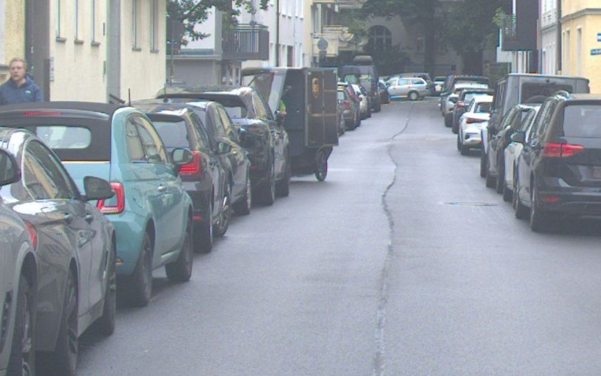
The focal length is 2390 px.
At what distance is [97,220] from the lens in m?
13.9

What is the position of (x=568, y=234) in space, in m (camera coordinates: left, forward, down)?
(-3.08, 27.35, 0.52)

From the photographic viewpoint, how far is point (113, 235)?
14308 millimetres

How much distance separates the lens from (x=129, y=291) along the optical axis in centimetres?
1537

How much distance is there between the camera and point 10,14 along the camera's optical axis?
119 ft

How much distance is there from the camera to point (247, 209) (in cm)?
2609

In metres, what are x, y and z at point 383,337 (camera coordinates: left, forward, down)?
(-0.54, 15.53, 0.96)

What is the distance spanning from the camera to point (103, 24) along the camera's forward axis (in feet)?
149

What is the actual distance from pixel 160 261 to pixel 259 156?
11955 mm

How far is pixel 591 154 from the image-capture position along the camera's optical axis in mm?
27210

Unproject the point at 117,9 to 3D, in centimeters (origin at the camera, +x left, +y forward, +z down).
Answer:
(364, 4761, -353)

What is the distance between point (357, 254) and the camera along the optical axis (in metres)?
23.1

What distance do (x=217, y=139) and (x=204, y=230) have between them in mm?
3868

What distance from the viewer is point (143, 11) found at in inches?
2024
